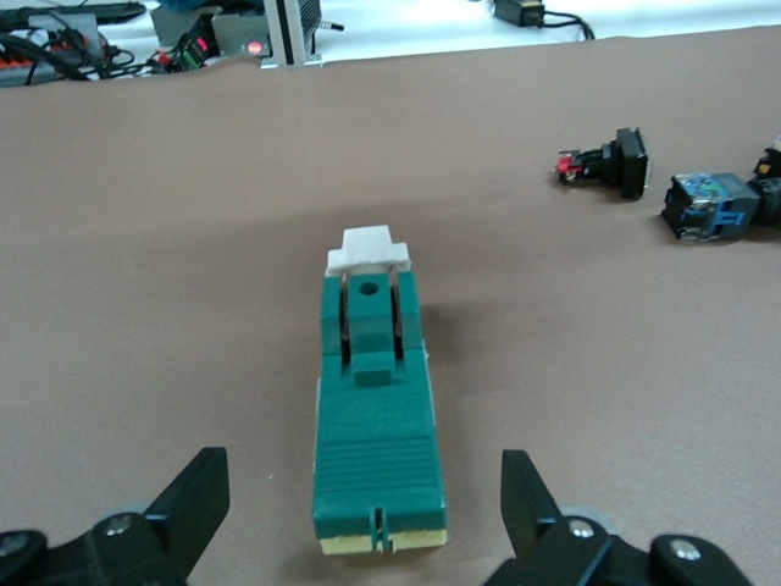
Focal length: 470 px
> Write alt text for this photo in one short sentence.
A green and white plastic device lies on a brown surface between two black gripper fingers, with small electrical parts nearby.
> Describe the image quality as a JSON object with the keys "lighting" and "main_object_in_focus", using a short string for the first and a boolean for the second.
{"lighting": "soft and even, with a bright area at the top", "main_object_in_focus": true}
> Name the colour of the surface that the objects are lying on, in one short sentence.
The surface is a brownish beige.
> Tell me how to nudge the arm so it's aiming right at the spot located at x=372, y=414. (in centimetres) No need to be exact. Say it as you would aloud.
zero centimetres right and two centimetres up
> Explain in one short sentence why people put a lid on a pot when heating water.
A lid traps heat and steam, so the water boils sooner and uses less energy.
